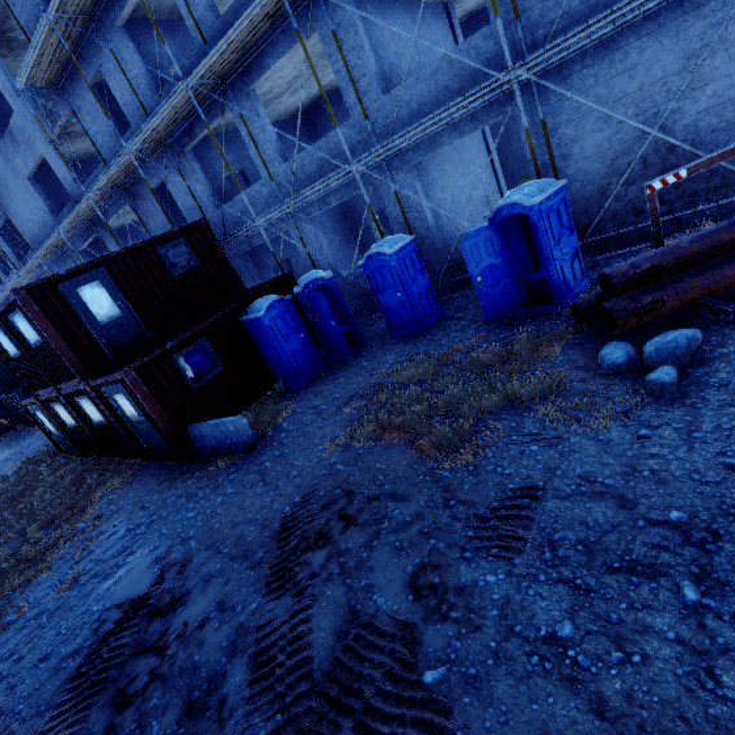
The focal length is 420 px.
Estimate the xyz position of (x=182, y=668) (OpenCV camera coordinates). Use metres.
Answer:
(-2.17, 3.53, 4.70)

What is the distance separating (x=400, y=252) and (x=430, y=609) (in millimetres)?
8242

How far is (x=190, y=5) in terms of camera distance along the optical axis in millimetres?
12463

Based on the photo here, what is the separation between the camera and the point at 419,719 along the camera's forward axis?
10.5 ft

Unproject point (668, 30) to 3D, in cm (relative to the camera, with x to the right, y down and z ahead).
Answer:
(559, -624, 825)

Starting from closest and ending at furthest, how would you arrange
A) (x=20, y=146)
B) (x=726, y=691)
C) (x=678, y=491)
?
(x=726, y=691) → (x=678, y=491) → (x=20, y=146)

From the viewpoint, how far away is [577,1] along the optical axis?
8.64 metres

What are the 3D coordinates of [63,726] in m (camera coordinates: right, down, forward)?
(-3.45, 4.07, 4.47)

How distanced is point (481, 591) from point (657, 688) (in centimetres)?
142

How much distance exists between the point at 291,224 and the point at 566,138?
8.72 m

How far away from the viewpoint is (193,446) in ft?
32.9

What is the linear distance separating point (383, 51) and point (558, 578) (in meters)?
13.8

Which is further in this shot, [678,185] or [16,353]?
[16,353]

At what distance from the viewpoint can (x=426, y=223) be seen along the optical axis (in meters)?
12.4

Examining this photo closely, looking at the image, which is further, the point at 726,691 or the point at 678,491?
the point at 678,491

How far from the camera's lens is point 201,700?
4.33m

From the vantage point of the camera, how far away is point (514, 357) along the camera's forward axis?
25.0 ft

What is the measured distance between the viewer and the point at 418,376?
8468mm

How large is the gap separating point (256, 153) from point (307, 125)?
8792mm

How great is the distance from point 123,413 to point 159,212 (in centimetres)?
1110

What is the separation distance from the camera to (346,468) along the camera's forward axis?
6.76 meters

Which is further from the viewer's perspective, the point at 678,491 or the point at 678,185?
the point at 678,185

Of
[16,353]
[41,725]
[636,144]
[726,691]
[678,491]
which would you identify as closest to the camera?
[726,691]
